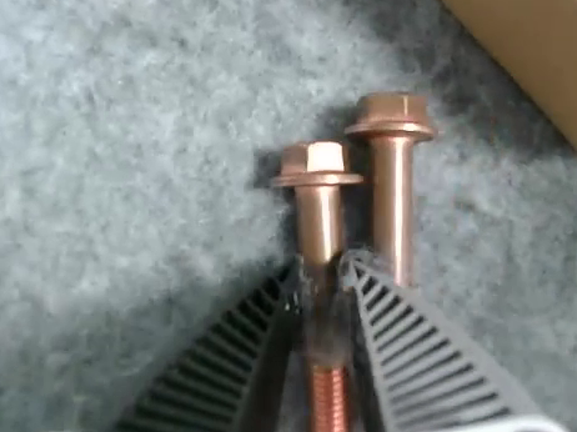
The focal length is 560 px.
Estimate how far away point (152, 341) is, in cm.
12.3
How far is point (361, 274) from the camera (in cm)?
11.4
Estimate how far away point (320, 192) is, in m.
0.115
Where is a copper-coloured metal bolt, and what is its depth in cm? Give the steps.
Pixel: (392, 121)
Opposite edges: (373, 243), (397, 92)
Size in pixels = √((397 − 373)² + (243 − 92)²) = 153 px
Physical size ≈ 3.2 cm
Distance = focal length × physical size / size in pixels = 560 × 3.2 / 153 = 11.7 cm
